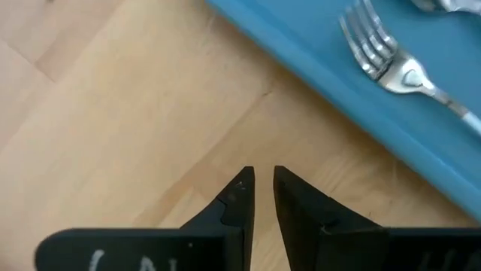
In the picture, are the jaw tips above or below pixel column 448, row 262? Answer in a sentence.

In the picture, the jaw tips are above pixel column 448, row 262.

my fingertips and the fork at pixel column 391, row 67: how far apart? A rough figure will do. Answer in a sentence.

From the end effector fingertips to the fork at pixel column 391, row 67 it is 9 cm.

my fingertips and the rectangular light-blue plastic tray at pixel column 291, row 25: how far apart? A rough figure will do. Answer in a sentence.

From the end effector fingertips to the rectangular light-blue plastic tray at pixel column 291, row 25 it is 8 cm.

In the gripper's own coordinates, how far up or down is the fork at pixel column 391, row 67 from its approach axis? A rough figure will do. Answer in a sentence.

The gripper's vertical error to the fork at pixel column 391, row 67, expressed in its own frame, is 5 cm up.

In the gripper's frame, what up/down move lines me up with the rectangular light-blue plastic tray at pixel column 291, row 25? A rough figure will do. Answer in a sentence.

The gripper's vertical error to the rectangular light-blue plastic tray at pixel column 291, row 25, expressed in its own frame, is 7 cm up.

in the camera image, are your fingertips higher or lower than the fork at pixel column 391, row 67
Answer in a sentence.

In the camera image, the fingertips appear lower than the fork at pixel column 391, row 67.

